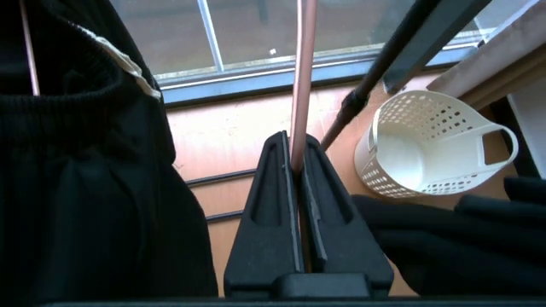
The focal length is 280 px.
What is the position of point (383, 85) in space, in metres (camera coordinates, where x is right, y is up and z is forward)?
(0.549, 0.331, 1.346)

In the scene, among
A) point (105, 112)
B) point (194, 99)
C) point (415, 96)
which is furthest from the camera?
point (194, 99)

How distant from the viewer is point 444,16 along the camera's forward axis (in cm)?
87.9

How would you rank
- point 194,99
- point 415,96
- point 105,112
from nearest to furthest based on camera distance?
1. point 105,112
2. point 415,96
3. point 194,99

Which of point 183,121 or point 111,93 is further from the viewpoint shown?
point 183,121

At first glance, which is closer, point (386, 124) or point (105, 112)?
point (105, 112)

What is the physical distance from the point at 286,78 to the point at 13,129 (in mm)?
1179

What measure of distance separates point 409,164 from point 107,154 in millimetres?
1233

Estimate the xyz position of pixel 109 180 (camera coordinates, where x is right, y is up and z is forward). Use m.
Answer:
(-0.121, -0.020, 0.209)

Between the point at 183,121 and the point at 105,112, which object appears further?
the point at 183,121

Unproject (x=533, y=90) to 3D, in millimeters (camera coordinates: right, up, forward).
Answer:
(1054, 251, 1101)

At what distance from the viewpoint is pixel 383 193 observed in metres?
1.123

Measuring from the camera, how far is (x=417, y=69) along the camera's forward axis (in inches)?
43.67

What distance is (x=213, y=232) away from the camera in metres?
1.143

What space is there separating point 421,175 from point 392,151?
0.157 metres

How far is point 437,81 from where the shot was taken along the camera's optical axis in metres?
1.190

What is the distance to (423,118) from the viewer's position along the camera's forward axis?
1.107m

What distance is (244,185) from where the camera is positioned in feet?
3.933

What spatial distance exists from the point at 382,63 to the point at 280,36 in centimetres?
84.5

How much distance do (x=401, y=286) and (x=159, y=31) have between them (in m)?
1.335

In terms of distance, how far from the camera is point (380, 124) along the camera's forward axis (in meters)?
1.189

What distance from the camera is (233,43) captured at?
1.099 meters

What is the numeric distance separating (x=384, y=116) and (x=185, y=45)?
0.836 metres
